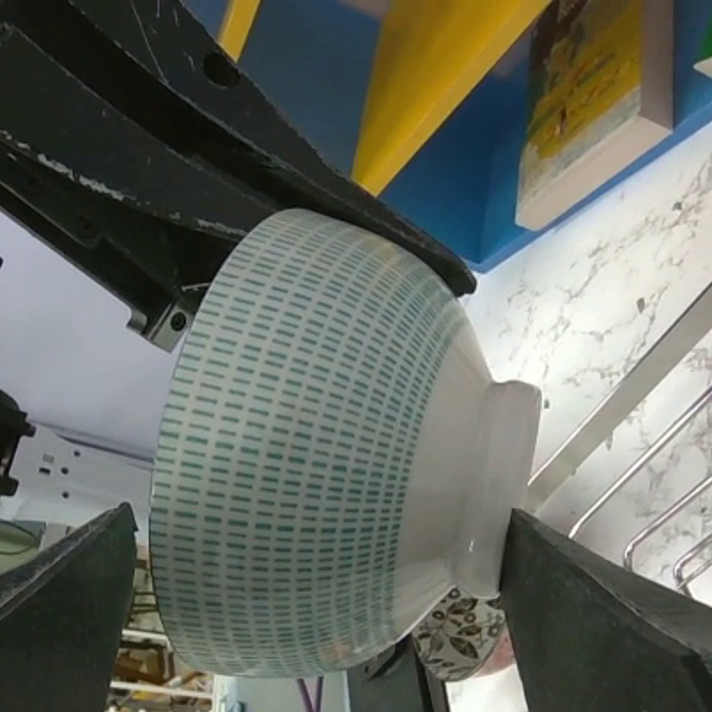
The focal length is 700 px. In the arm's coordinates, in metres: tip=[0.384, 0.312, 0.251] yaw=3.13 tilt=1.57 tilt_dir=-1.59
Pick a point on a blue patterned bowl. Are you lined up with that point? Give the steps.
Blue patterned bowl: at (344, 468)
Going straight down, the gripper lands: right of the image
Error right in the image ≈ 0.028 m (measured in the arm's xy plane; from this camera angle, the point appears left of the landing spot)
Error up in the image ≈ -0.008 m
Image right, in the arm's axes = (cos(yaw), sin(yaw)) = (cos(3.13), sin(3.13)) = (-1.000, 0.012)
Image up, in the arm's axes = (-sin(yaw), cos(yaw)) = (-0.012, -1.000)
Move = error right × image right + error up × image up = 0.028 × (-1.000, 0.012) + (-0.008) × (-0.012, -1.000) = (-0.028, 0.008) m
Goal = tip + move = (0.384, 0.312) + (-0.028, 0.008) = (0.356, 0.320) m
Length of the move = √((-0.028)² + 0.008²) = 0.029 m
Lined up (within 0.02 m)? 0.029 ≥ 0.02, so no
